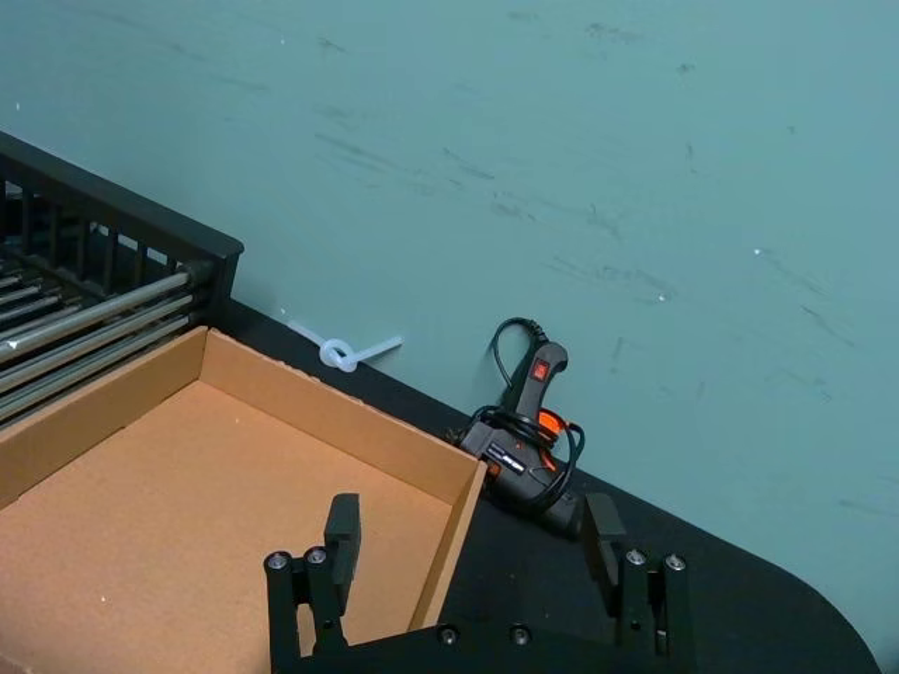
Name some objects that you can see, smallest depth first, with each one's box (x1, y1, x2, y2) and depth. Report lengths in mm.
cardboard box: [0, 329, 483, 674]; 269 mm
black metal rack: [0, 133, 243, 425]; 391 mm
white cable tie: [287, 320, 403, 374]; 435 mm

